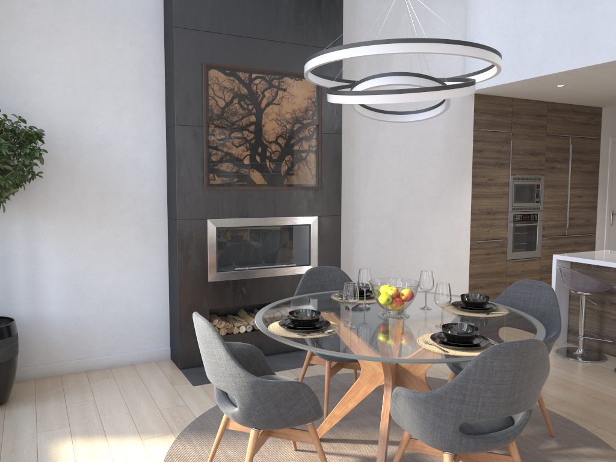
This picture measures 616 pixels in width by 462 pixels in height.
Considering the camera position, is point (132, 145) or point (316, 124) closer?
point (132, 145)

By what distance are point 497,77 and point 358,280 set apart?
3392 millimetres

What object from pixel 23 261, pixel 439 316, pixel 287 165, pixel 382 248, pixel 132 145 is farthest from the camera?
pixel 382 248

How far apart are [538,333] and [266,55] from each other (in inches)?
120

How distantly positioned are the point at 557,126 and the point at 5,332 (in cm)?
624

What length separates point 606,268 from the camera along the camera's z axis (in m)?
4.69

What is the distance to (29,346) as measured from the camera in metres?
4.05

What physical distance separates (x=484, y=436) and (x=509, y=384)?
0.91 feet

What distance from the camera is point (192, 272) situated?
4.26 metres

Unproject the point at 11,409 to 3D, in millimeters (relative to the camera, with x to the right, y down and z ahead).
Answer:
(-1956, 1175, 3515)

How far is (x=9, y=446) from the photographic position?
3016 millimetres

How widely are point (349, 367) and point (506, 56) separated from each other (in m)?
3.59

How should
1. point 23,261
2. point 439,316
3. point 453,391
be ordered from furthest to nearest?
point 23,261 → point 439,316 → point 453,391

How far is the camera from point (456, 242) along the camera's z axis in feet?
19.6

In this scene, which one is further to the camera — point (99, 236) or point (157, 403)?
point (99, 236)

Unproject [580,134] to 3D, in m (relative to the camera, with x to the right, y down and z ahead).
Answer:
(3.46, -1.23, 6.79)

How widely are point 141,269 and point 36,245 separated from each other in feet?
2.60

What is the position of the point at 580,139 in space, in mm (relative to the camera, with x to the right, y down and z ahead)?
(3468, -1161, 6797)

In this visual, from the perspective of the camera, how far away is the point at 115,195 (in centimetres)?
425

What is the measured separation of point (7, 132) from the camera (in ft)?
11.3

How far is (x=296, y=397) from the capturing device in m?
2.34

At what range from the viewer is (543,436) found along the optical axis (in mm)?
3143

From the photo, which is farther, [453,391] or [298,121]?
[298,121]
